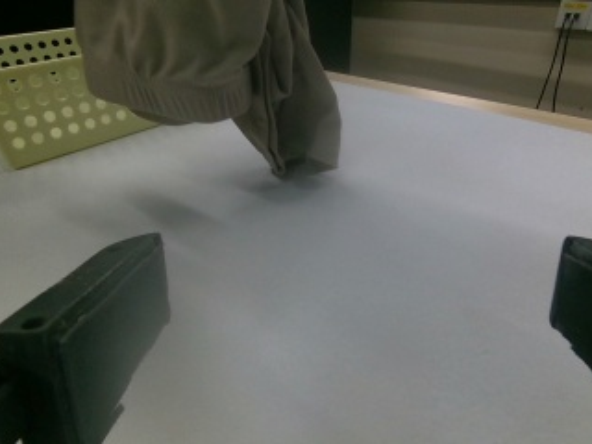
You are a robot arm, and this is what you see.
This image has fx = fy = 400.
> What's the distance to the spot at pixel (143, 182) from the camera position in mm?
334
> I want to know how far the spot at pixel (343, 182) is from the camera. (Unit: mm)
310
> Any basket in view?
yes
